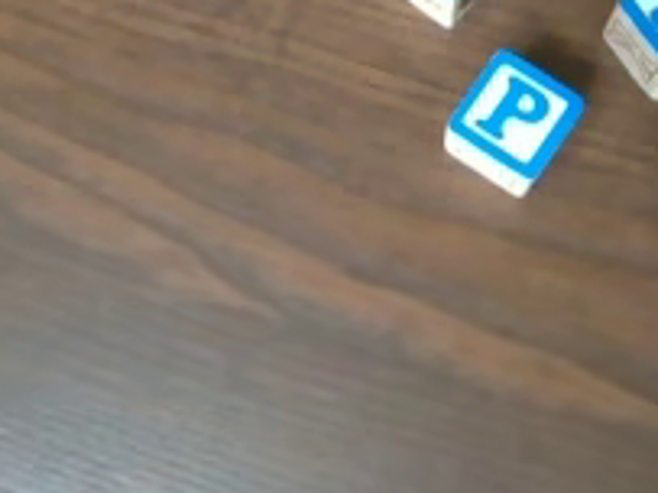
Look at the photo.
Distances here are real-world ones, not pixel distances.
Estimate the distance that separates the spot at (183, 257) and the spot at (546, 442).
5.0 in
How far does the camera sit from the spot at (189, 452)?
13.3 in
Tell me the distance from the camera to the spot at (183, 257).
13.6 in
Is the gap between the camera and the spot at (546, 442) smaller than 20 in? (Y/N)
Y
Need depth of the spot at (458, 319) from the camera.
13.3 in
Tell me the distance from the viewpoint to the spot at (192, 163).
13.8 in
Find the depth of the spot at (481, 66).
13.6 in
